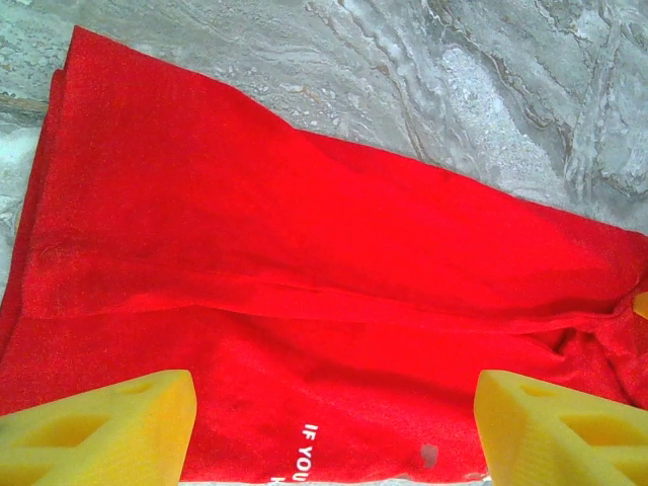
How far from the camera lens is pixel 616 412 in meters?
0.069

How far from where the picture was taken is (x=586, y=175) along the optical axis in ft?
1.238

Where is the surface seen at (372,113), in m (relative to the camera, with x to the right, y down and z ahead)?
(0.029, -0.087, 0.267)

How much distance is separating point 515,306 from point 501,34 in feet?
0.730

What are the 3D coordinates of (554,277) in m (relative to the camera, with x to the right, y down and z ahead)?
(0.193, 0.029, 0.338)

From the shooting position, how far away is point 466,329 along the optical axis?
289 millimetres

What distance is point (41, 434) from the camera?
0.214ft

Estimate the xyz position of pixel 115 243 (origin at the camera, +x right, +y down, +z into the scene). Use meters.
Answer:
(-0.104, 0.000, 0.193)

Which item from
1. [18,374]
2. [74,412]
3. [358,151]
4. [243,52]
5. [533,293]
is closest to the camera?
[74,412]

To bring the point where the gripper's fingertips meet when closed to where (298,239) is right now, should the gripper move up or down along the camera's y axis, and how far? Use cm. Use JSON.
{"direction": "up", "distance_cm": 3.7}

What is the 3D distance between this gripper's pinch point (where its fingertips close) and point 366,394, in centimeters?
17.5

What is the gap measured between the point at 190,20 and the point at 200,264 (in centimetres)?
13.3

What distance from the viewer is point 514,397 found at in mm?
75

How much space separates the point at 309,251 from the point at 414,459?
16.2 cm

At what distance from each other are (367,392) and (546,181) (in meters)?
0.245

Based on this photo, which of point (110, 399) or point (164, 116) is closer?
point (110, 399)

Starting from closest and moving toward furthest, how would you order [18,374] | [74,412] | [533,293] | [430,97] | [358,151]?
[74,412], [18,374], [358,151], [430,97], [533,293]

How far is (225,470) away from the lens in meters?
0.217

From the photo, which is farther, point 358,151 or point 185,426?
point 358,151

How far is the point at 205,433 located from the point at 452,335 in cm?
17.8

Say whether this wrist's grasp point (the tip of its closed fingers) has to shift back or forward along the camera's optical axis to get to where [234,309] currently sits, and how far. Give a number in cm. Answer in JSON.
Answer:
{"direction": "forward", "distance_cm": 12.0}

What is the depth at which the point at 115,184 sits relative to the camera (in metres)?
0.195

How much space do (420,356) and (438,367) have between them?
18 mm

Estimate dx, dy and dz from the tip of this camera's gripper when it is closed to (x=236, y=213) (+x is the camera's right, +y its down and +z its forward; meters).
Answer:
(-0.052, -0.052, 0.126)

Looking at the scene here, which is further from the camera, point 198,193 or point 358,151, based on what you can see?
point 358,151

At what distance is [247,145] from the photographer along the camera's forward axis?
221 millimetres

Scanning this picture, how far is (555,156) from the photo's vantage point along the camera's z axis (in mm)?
356
